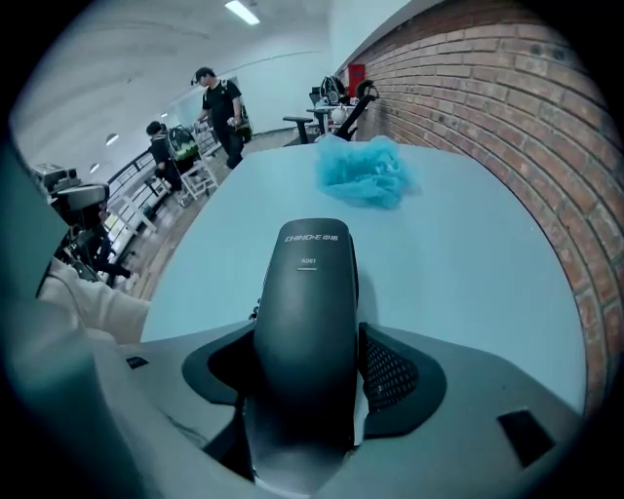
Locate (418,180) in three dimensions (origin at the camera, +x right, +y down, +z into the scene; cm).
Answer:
(19.5, -12.3, 22.1)

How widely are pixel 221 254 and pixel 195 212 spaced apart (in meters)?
1.976

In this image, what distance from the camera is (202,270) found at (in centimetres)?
15.5

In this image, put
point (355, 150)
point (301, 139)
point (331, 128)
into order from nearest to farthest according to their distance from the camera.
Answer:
point (355, 150) → point (301, 139) → point (331, 128)

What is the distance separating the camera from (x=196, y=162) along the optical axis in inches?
58.90

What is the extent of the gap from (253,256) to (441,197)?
29.6 centimetres

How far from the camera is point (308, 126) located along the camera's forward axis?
3.142 meters

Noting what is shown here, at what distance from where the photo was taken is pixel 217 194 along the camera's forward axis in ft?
0.864

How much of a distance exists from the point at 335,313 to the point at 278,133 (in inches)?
184.38

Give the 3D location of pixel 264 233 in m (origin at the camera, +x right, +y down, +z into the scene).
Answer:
(-0.059, -0.018, 0.178)

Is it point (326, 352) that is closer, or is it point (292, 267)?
point (326, 352)

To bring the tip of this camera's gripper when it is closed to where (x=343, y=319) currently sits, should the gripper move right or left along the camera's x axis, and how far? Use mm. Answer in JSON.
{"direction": "right", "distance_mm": 24}

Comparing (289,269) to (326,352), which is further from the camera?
(289,269)

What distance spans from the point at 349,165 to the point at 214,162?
366.7 centimetres

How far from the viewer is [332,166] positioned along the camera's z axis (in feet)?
0.639

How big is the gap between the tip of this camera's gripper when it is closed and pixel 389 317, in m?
0.071

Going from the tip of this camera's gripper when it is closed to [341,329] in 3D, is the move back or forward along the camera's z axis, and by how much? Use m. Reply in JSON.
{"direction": "back", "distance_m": 0.035}

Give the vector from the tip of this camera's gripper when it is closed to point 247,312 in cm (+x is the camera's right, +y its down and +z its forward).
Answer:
(-5.2, 0.6, 1.6)

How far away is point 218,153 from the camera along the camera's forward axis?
9.777ft

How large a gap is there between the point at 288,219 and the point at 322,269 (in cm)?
11.5

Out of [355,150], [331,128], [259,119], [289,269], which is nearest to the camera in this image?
[289,269]

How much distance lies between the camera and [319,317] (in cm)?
7.4

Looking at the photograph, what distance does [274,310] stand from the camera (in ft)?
0.256

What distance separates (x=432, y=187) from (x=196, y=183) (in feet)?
8.814

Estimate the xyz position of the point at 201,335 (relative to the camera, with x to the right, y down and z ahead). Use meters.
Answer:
(-0.062, 0.049, 0.064)

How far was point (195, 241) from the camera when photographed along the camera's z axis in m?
0.188

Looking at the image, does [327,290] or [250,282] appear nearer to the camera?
[327,290]
